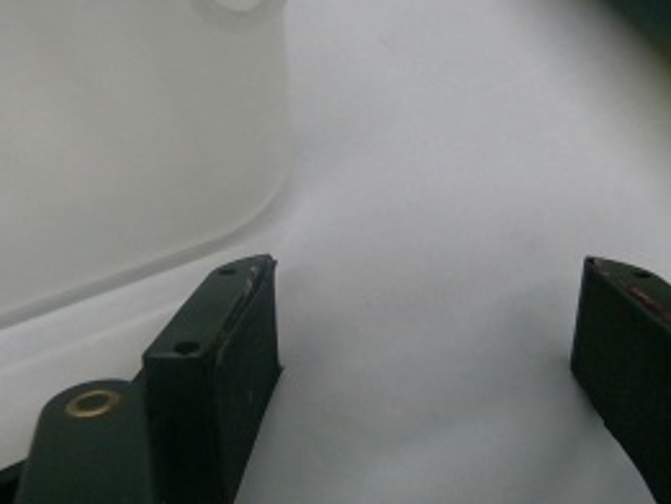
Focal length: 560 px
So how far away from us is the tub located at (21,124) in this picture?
~12.4 cm
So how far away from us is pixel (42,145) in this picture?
~12.5 cm
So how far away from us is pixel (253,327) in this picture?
~8.2 cm
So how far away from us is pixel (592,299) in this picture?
~8.4 cm
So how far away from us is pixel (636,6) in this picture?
~15.7 cm
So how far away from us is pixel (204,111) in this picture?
~14.2 cm
